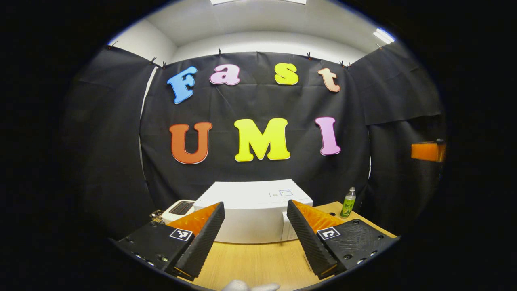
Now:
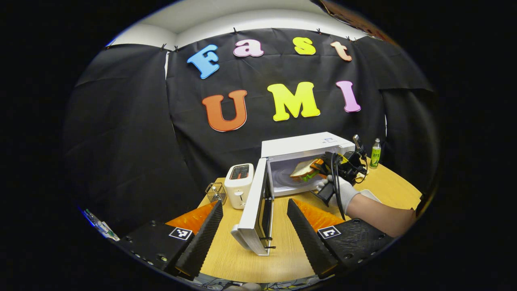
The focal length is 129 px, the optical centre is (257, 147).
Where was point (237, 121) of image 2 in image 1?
[198, 156]
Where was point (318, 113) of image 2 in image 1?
[287, 156]
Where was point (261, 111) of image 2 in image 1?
[224, 148]
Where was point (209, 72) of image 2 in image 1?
[182, 97]
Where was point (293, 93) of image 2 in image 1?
[262, 131]
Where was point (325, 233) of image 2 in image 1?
on the gripper
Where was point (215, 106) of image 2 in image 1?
[180, 135]
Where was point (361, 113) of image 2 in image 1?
[340, 155]
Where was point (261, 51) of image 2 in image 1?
[237, 80]
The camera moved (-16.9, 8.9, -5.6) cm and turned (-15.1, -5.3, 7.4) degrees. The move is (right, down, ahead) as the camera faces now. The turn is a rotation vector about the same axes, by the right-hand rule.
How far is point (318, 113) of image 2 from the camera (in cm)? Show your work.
Match in image 1: (287, 156)
Lens distortion: too large to triangulate
Depth ≈ 78.7 cm
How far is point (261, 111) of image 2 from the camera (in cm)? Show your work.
Match in image 1: (224, 148)
Lens distortion: too large to triangulate
Depth ≈ 78.3 cm
